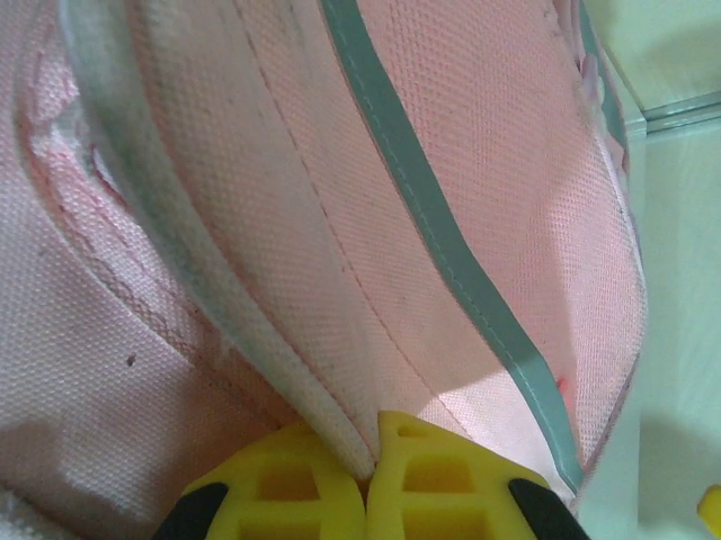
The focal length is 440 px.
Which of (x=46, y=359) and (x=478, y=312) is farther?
(x=478, y=312)

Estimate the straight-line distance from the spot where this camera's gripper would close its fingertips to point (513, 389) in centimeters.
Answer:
6.3

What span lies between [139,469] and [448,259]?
0.08 meters

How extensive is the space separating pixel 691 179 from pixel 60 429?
30.64 inches

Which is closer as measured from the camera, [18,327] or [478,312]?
[18,327]

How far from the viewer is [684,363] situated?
0.59 m

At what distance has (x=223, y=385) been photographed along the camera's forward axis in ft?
0.25

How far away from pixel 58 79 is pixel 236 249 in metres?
0.03

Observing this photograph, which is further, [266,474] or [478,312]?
[478,312]

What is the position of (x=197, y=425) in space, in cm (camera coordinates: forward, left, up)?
(7.5, 2.8, -2.7)

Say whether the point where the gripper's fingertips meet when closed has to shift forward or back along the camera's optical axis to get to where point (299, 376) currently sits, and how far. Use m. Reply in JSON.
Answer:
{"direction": "back", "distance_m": 0.027}

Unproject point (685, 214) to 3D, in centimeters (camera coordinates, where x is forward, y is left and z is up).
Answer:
(62.3, -46.1, 7.8)

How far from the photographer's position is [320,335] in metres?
0.07

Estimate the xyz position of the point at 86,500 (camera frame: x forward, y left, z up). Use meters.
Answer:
(0.068, 0.042, -0.036)

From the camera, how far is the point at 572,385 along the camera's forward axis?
0.543ft

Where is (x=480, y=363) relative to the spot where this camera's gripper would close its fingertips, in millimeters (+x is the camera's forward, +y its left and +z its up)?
(34, -33, 7)

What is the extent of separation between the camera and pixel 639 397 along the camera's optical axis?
1.957 feet

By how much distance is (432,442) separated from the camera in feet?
0.25

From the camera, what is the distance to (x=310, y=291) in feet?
0.23

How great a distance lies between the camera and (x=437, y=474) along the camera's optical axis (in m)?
0.07

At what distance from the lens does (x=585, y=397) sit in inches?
6.73

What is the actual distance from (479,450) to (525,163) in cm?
10.0

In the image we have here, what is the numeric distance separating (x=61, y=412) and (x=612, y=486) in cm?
56.5

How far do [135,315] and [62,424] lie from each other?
1.9 cm

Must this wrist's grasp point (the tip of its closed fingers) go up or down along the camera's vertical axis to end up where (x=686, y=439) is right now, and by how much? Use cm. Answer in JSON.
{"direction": "down", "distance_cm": 18.6}
